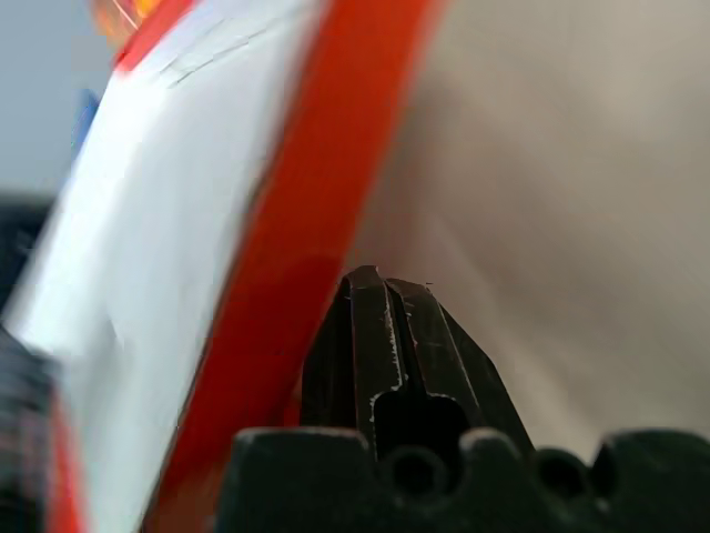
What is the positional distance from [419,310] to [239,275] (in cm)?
3.3

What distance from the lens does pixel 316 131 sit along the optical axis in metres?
0.086

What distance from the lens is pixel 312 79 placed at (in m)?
0.083

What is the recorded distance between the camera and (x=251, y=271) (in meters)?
0.080

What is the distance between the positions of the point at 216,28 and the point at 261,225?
0.088m

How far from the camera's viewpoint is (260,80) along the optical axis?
95mm

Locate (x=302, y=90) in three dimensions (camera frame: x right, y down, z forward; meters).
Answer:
(-0.009, -0.033, 0.083)

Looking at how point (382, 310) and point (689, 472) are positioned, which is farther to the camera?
point (382, 310)

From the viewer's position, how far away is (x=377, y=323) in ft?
0.237

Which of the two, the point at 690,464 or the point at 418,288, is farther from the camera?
the point at 418,288

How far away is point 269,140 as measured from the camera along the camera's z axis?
0.281 feet

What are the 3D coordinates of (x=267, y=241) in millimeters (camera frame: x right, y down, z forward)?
(-15, -4, 82)

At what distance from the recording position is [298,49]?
0.083m

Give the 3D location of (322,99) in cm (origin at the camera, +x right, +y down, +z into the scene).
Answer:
(-0.6, -3.2, 8.5)

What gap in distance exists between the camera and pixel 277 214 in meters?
0.084

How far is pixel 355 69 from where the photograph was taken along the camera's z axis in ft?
0.282

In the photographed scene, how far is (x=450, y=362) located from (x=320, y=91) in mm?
55

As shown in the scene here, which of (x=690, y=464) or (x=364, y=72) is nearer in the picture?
(x=690, y=464)
